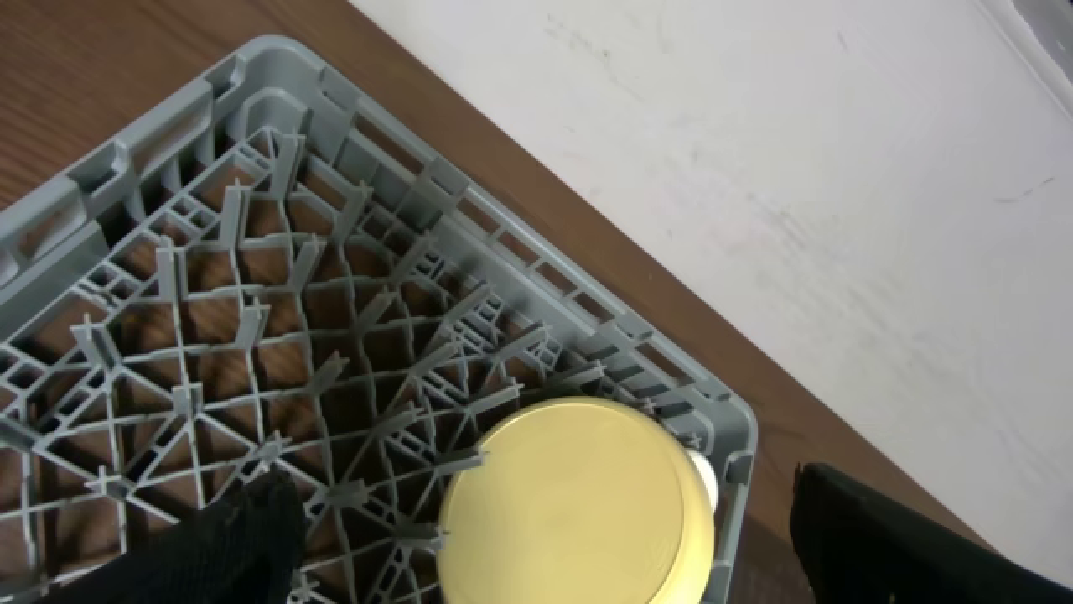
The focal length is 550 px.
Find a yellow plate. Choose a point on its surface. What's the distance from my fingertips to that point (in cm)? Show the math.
Where the fingertips would meet: pixel (535, 495), depth ≈ 9.5 cm
Yellow plate: pixel (579, 525), depth ≈ 33.3 cm
Forward = object depth - fingertip depth = 33.3 - 9.5 = 23.8 cm
Right of the fingertips ≈ 2.4 cm
Down from the fingertips ≈ 10.3 cm
Distance = √(forward² + right² + down²) = √(23.8² + 2.4² + 10.3²) = 26.0 cm
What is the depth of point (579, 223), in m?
0.587
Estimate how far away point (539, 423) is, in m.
0.390
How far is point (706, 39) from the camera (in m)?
0.431
